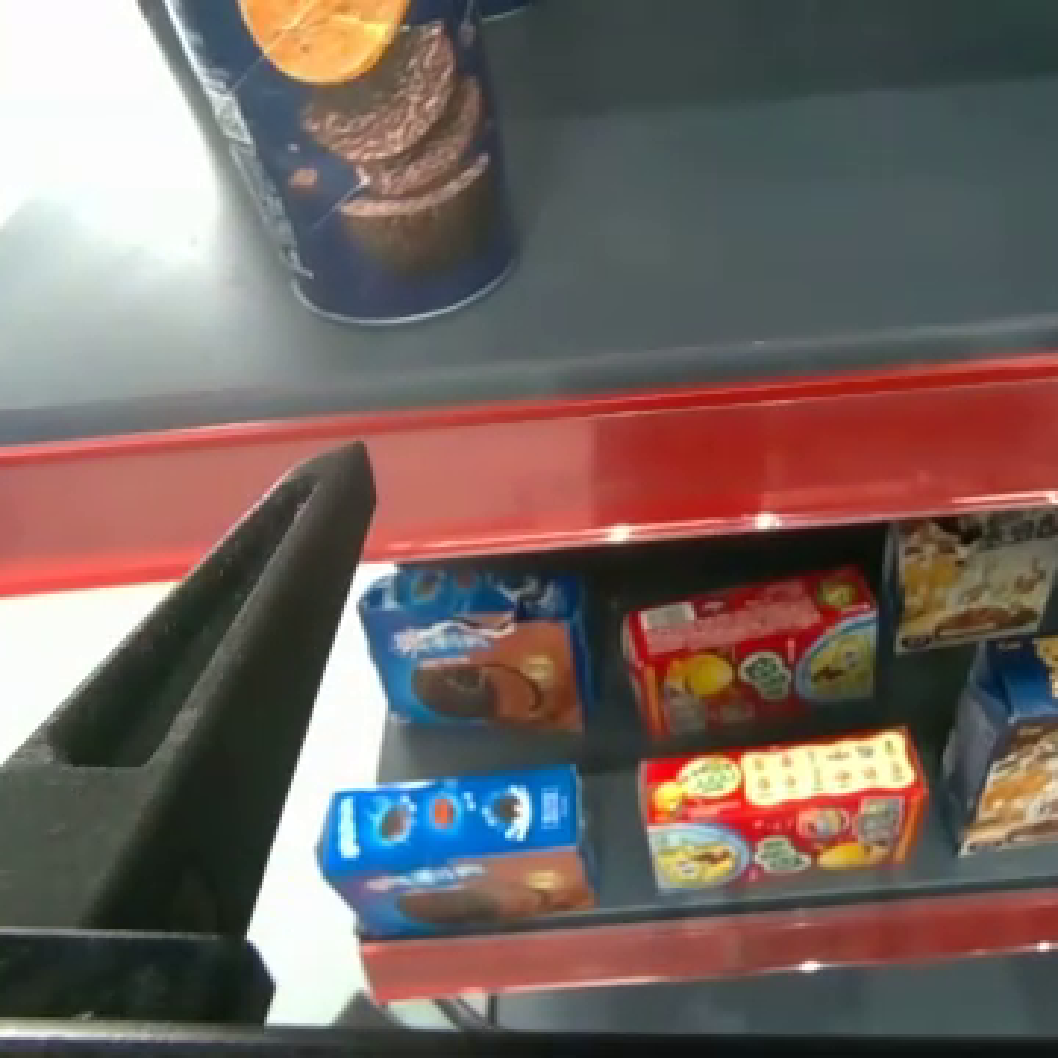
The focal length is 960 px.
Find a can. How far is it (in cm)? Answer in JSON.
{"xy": [348, 89], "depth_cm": 20.7}
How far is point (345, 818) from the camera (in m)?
0.50
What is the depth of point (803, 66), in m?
0.34
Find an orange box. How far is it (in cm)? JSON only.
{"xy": [777, 809], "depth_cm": 49.7}
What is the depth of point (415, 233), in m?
0.24
